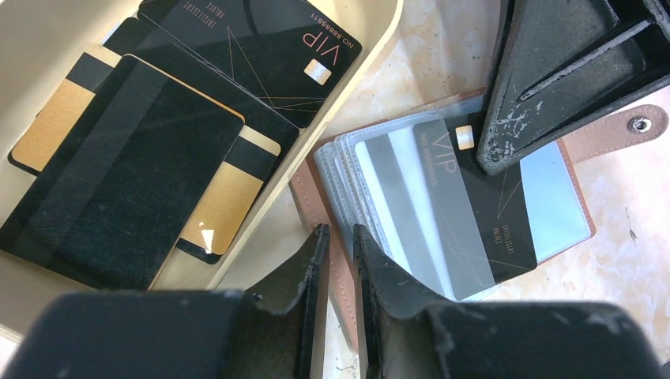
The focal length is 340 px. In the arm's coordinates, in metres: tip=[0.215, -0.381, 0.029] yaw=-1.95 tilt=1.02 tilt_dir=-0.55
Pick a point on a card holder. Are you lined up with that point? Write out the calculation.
Card holder: at (306, 194)
Where the gripper would land, going straight down: (338, 233)
Gap right in the picture ≈ -0.012 m
Gap up in the picture ≈ 0.018 m
Picture right, in the arm's axes = (cos(yaw), sin(yaw)) = (cos(-1.95), sin(-1.95)) = (-0.370, -0.929)
Picture up, in the arm's axes = (-sin(yaw), cos(yaw)) = (0.929, -0.370)
Move = gap right × picture right + gap up × picture up = -0.012 × (-0.370, -0.929) + 0.018 × (0.929, -0.370) = (0.021, 0.004) m
Goal = tip + move = (0.215, -0.381) + (0.021, 0.004) = (0.236, -0.377) m
Length of the move = √(0.021² + 0.004²) = 0.021 m
Lined up (within 0.02 m)? 0.021 ≥ 0.02, so no
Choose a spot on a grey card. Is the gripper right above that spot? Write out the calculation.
Grey card: at (395, 201)
Where the gripper would land, going straight down: (338, 233)
Gap right in the picture ≈ 0.024 m
Gap up in the picture ≈ 0.014 m
Picture right, in the arm's axes = (cos(yaw), sin(yaw)) = (cos(-1.95), sin(-1.95)) = (-0.370, -0.929)
Picture up, in the arm's axes = (-sin(yaw), cos(yaw)) = (0.929, -0.370)
Move = gap right × picture right + gap up × picture up = 0.024 × (-0.370, -0.929) + 0.014 × (0.929, -0.370) = (0.004, -0.027) m
Goal = tip + move = (0.215, -0.381) + (0.004, -0.027) = (0.219, -0.408) m
Length of the move = √(0.004² + (-0.027)²) = 0.027 m
Lined up (within 0.02 m)? 0.027 ≥ 0.02, so no
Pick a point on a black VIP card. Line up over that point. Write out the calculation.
Black VIP card: at (482, 197)
Where the gripper would land, going straight down: (338, 233)
Gap right in the picture ≈ 0.073 m
Gap up in the picture ≈ 0.017 m
Picture right, in the arm's axes = (cos(yaw), sin(yaw)) = (cos(-1.95), sin(-1.95)) = (-0.370, -0.929)
Picture up, in the arm's axes = (-sin(yaw), cos(yaw)) = (0.929, -0.370)
Move = gap right × picture right + gap up × picture up = 0.073 × (-0.370, -0.929) + 0.017 × (0.929, -0.370) = (-0.011, -0.074) m
Goal = tip + move = (0.215, -0.381) + (-0.011, -0.074) = (0.204, -0.455) m
Length of the move = √((-0.011)² + (-0.074)²) = 0.075 m
Lined up before the move (within 0.02 m)? 0.075 ≥ 0.02, so no
